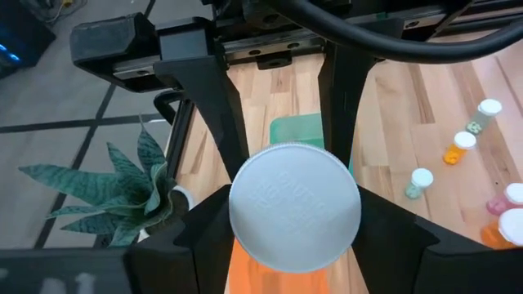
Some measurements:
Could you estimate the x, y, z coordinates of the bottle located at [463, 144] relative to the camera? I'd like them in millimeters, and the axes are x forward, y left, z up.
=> [375, -286, 8]
